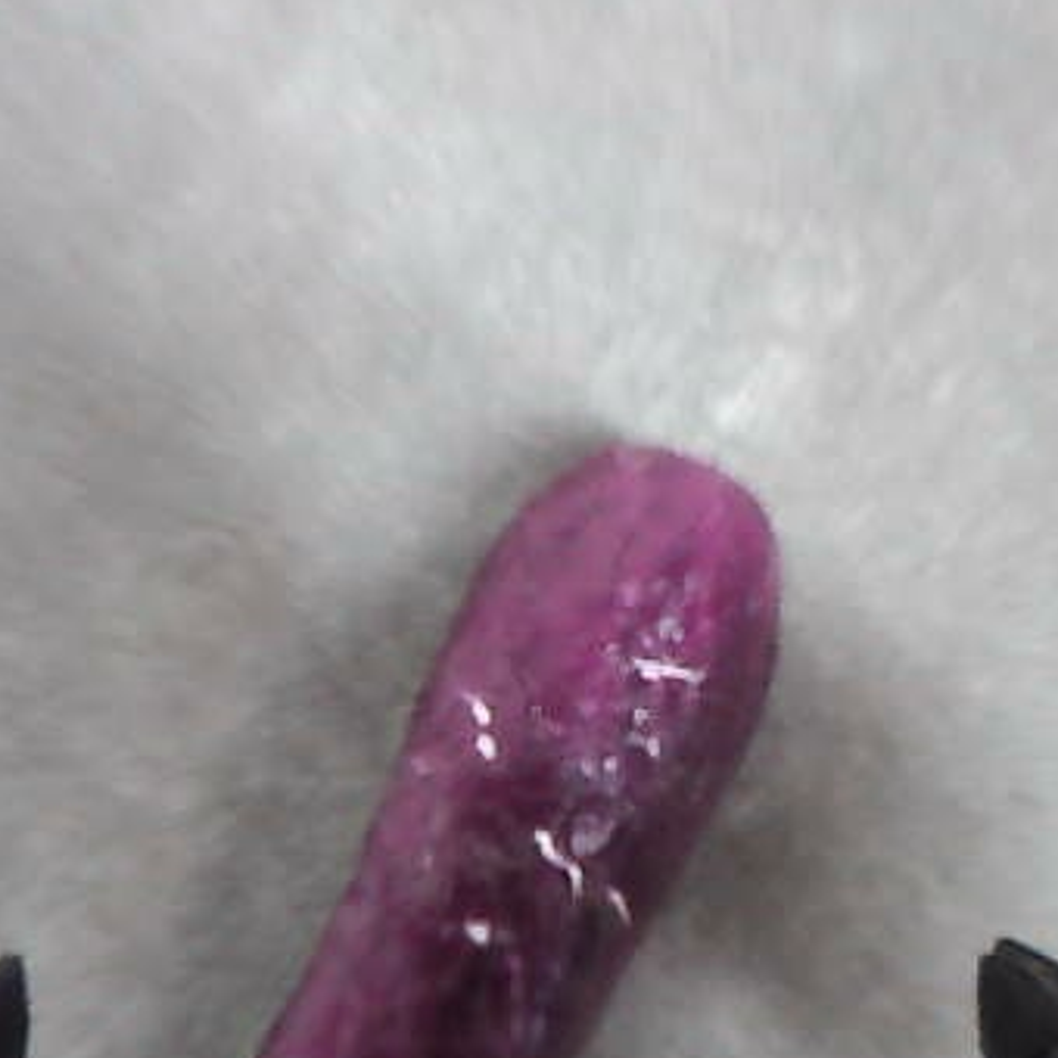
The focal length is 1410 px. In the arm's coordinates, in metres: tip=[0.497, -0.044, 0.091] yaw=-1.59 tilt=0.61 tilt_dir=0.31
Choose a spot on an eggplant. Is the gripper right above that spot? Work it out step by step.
Eggplant: at (533, 928)
Where the gripper would land: (587, 998)
Offset right in the image ≈ -0.005 m
Offset up in the image ≈ 0.008 m
Image right, in the arm's axes = (cos(yaw), sin(yaw)) = (cos(-1.59), sin(-1.59)) = (-0.019, -1.000)
Image up, in the arm's axes = (-sin(yaw), cos(yaw)) = (1.000, -0.019)
Move = offset right × image right + offset up × image up = -0.005 × (-0.019, -1.000) + 0.008 × (1.000, -0.019) = (0.008, 0.005) m
Target = tip + move = (0.497, -0.044) + (0.008, 0.005) = (0.505, -0.039) m
Distance to move = √(0.008² + 0.005²) = 0.009 m
Lined up (within 0.02 m)? 0.009 < 0.02, so yes
